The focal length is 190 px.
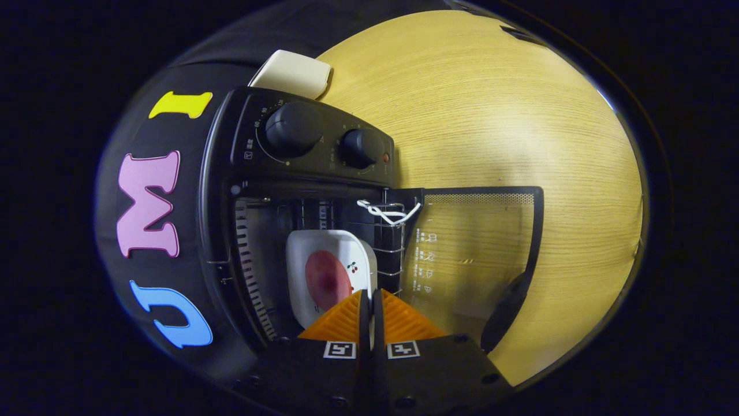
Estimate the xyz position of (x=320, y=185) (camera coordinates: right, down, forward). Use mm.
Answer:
(-40, -26, 136)

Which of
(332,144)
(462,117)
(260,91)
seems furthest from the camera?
(462,117)

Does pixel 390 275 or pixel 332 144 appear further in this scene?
pixel 390 275

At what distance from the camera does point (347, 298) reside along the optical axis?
0.129 metres

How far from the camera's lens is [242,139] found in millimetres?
81

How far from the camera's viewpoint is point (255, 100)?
0.261ft

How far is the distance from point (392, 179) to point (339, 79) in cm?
29.4

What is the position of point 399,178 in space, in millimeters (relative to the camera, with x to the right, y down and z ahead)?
(31, -53, 228)

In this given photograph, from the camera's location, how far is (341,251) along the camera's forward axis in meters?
0.174

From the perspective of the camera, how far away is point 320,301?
19.6cm

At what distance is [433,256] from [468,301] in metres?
0.078

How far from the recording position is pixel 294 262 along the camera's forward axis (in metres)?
0.211

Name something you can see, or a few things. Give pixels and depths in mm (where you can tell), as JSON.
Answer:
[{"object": "toaster oven", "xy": [301, 190], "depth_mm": 124}, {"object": "glass door", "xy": [478, 254]}, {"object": "wooden table", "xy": [491, 115], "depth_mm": 152}, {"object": "white plate", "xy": [357, 253]}, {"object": "wire rack", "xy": [387, 243]}]

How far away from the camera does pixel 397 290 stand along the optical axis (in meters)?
0.182

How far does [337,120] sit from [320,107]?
0.020 meters

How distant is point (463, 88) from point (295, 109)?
0.663ft

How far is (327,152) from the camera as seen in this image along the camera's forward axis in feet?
0.427

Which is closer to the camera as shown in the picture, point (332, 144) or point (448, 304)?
point (332, 144)
